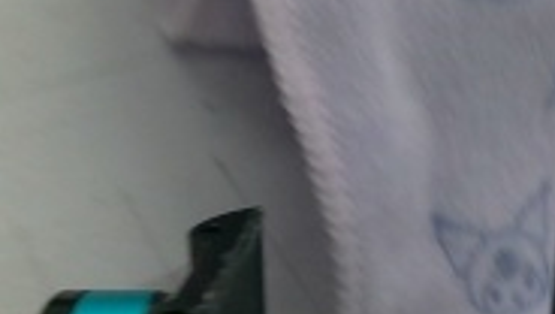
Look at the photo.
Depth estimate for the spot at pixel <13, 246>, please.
Depth: 120 mm.
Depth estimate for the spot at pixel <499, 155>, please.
Depth: 116 mm.
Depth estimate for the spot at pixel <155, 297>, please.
Depth: 82 mm.
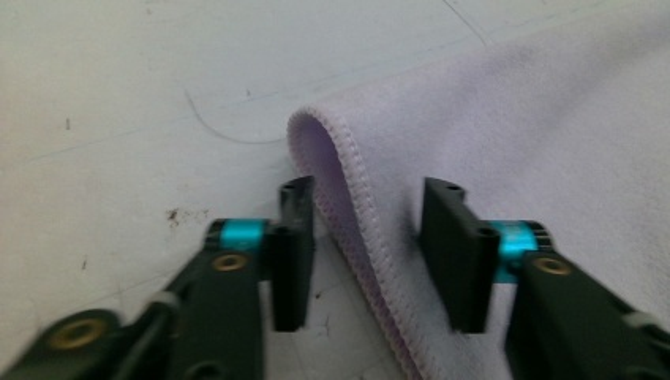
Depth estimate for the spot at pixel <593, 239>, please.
Depth: 105 mm.
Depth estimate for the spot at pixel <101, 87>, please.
Depth: 135 mm.
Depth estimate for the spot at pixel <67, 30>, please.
Depth: 149 mm.
